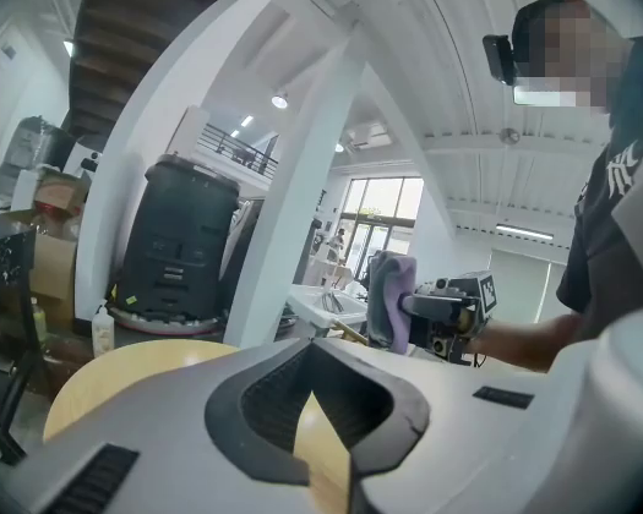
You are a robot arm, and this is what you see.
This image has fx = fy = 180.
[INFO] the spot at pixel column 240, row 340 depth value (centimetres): 87
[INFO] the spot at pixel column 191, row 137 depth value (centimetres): 138
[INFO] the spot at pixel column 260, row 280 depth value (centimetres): 85
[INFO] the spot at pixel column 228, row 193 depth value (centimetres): 94
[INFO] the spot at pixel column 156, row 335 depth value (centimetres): 76
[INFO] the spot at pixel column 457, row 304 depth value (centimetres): 22
